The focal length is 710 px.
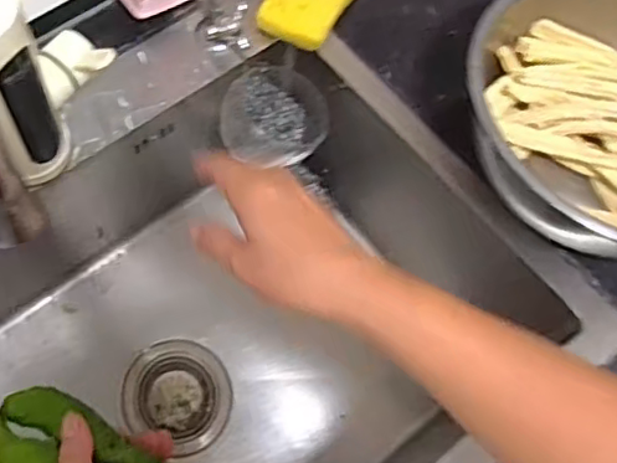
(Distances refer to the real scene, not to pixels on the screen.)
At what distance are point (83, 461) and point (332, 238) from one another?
193mm

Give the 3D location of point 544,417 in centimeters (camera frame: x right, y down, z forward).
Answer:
(9.8, 7.6, 34.7)

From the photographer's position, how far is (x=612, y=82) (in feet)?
2.06

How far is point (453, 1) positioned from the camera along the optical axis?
0.80 metres

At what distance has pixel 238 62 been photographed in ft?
2.13

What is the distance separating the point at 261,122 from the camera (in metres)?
0.69

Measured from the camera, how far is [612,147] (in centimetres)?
62.1

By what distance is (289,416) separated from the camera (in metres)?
0.75

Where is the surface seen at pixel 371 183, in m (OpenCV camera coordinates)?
(0.063, -0.056, 0.790)

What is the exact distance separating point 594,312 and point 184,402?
408 mm

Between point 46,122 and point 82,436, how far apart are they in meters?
0.25

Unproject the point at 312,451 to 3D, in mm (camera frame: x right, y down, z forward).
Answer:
(-4, 203, 736)

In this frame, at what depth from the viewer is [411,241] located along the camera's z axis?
0.78m

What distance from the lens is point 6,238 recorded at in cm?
29.9

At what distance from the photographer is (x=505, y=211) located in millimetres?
619

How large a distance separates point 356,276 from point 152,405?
1.477 ft
